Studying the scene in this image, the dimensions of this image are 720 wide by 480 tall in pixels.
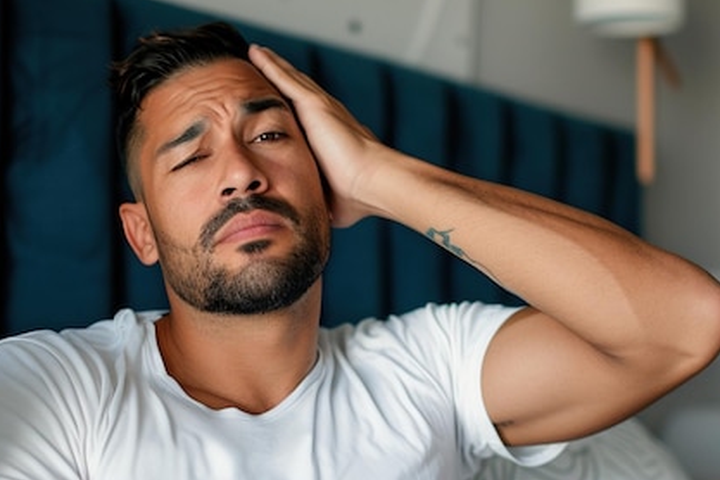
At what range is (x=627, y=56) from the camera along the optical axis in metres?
2.55

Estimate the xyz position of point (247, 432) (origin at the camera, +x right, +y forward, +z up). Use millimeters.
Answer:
(-111, 1032, -190)

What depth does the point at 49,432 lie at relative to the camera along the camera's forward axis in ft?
2.91

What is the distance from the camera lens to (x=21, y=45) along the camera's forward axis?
1.22m

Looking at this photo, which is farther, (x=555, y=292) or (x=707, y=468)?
(x=707, y=468)

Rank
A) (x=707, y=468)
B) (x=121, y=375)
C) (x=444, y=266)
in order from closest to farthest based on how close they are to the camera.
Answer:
(x=121, y=375), (x=444, y=266), (x=707, y=468)

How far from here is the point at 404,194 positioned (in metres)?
1.13

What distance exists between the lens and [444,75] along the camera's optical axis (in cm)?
195

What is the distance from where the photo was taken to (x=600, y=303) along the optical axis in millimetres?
1055

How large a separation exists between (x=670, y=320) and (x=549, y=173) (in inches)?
38.6

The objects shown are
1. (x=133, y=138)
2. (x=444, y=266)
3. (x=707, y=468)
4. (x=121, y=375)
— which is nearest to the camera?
(x=121, y=375)

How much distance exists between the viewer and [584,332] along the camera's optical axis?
107 cm

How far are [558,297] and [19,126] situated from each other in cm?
64

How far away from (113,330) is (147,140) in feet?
0.71

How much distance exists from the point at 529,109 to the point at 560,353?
1.00 meters

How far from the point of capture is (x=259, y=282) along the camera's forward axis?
1.08 m

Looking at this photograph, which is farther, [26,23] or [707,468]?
[707,468]

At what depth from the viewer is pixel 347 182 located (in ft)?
3.86

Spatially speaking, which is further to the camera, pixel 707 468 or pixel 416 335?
pixel 707 468

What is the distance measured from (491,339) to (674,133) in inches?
67.8

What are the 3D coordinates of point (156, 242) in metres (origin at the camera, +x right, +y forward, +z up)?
(-0.22, 1.16, 0.00)

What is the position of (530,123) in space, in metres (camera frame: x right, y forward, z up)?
(0.32, 2.01, 0.22)

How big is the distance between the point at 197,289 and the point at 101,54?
1.25 ft
